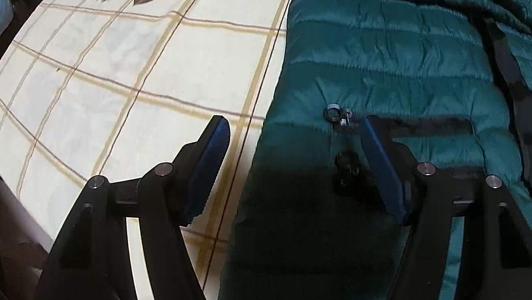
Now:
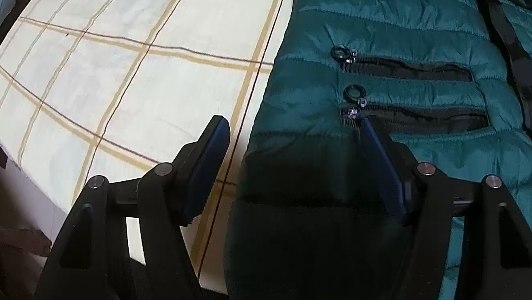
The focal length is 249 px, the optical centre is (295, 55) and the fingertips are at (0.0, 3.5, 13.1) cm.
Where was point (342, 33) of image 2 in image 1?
[337, 89]
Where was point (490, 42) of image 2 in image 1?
[493, 85]
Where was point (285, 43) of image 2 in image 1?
[276, 99]
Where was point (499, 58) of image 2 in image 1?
[501, 103]
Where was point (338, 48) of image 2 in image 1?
[331, 108]
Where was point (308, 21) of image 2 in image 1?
[300, 75]
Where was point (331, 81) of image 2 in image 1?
[323, 146]
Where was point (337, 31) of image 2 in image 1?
[331, 87]
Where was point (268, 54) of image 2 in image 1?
[259, 108]
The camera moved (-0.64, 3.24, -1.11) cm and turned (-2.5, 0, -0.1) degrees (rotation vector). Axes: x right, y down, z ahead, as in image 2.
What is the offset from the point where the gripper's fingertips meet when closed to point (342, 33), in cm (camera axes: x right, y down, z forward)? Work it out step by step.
Same point in image 1: (337, 89)
Lens distortion: small
With the camera's turn undone = (337, 89) rotated by (2.5, 0, 0.1) degrees = (337, 78)
Shift in y = 78 - 33 = 45 px
Pixels from centre = 78 - 55 = 23 px
Depth = (focal length * move down - pixels from centre * move ahead) / shift = (249 * 3.24 - 23 * (-1.11)) / 45 = (806.76 - (-25.53)) / 45 = 832.29 / 45 = 18.5 cm
Right of the camera = (x - centre x) * depth / focal length = (342 - 295) * 18.5 / 249 = 3.5 cm
Down from the camera = (y - centre y) * depth / focal length = (33 - 55) * 18.5 / 249 = -1.6 cm
Offset = (right, down, depth) - fingertips = (3.5, -1.6, 18.5) - (0.0, 3.5, 13.1) = (3.5, -5.1, 5.4) cm
Between the fingers? no
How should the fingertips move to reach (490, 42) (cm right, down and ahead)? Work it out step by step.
Same point in image 1: (493, 85)
Lens distortion: too large to triangulate
Depth by eye ≈ 18.4 cm
Right of the camera ≈ 18.6 cm
Down from the camera ≈ -1.2 cm
Offset = (right, down, depth) - fingertips = (18.6, -1.2, 18.4) - (0.0, 3.5, 13.1) = (18.6, -4.7, 5.3) cm
Between the fingers? no
